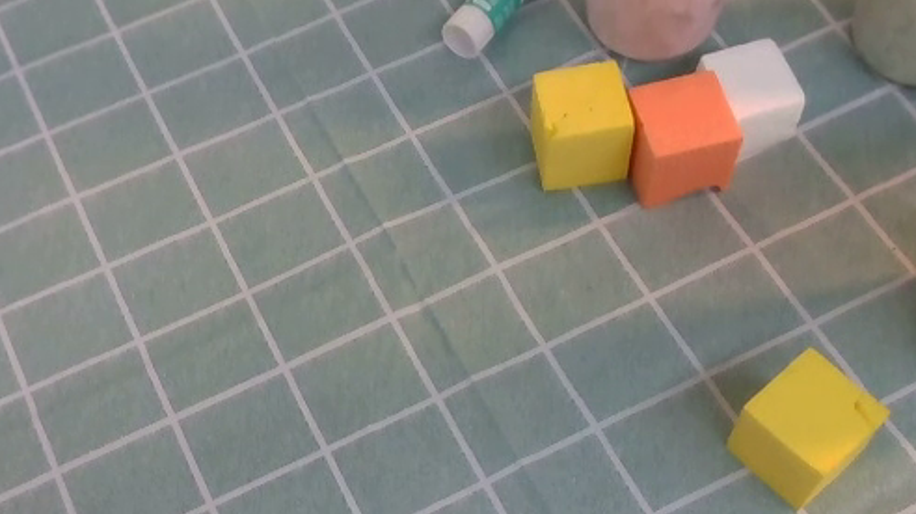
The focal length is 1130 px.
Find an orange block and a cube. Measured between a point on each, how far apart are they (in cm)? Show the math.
Orange block: at (687, 146), depth ≈ 43.3 cm
Cube: at (762, 90), depth ≈ 45.2 cm
Offset across the image ≈ 4.3 cm
Depth offset = 45.2 − 43.3 = 1.9 cm
Straight-line distance = √(offset across the image² + depth offset²) = √(4.3² + 1.9²) = 4.7 cm
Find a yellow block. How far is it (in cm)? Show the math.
Position in the image: (805, 429)
Edges: (757, 476), (850, 382)
Apparent size = √((850 − 757)² + (476 − 382)²) = 132 px
Physical size ≈ 4.6 cm
Distance = focal length × physical size ÷ apparent size = 1130 × 4.6 ÷ 132 = 39.4 cm
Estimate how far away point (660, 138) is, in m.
0.435
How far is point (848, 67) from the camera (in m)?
0.492
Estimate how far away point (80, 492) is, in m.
0.423
